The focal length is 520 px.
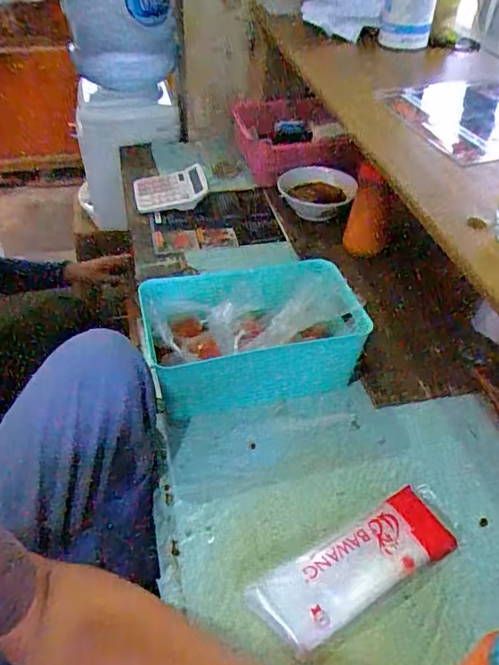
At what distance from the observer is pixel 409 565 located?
0.543 m

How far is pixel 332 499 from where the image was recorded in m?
0.604

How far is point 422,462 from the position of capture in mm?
648

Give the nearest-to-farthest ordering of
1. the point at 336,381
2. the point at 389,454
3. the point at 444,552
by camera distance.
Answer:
the point at 444,552 → the point at 389,454 → the point at 336,381

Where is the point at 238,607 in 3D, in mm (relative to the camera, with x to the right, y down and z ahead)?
(-11, 265, 502)

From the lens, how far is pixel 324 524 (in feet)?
1.889

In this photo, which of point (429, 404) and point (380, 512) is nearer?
point (380, 512)

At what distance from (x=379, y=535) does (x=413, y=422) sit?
18.1cm

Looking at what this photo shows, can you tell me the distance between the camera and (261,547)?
1.799 feet

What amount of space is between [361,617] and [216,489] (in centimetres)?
19.7

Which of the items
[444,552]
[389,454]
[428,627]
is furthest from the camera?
[389,454]

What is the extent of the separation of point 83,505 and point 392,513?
0.334 m

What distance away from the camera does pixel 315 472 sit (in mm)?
629

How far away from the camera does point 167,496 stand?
0.583 metres

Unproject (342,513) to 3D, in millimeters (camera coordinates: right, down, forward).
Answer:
(105, 204, 587)

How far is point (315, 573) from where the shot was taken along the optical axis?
522 mm

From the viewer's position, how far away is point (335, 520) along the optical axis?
1.909ft

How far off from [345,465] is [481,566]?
0.177m

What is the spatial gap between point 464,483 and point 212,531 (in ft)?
1.021

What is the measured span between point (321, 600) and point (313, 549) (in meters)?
0.052

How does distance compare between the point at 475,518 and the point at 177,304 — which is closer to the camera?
the point at 475,518

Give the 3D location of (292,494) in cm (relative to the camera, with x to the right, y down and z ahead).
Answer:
(5.0, 18.8, 60.3)

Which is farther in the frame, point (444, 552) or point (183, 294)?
point (183, 294)
